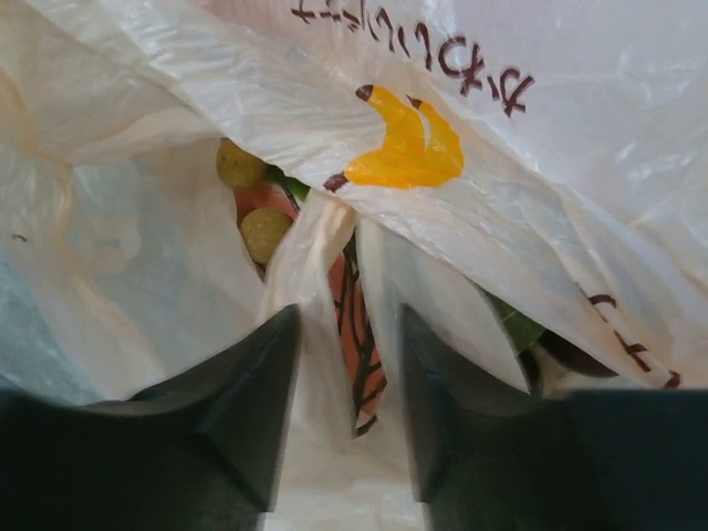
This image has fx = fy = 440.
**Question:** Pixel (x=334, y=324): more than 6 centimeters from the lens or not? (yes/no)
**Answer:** Yes

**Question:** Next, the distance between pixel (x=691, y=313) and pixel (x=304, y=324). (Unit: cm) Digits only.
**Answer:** 10.4

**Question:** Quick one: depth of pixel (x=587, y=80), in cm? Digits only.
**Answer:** 10.3

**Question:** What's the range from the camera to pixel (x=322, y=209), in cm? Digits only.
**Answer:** 13.3

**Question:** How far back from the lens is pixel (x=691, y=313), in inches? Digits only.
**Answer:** 4.1

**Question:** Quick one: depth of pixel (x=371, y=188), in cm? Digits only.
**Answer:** 11.1

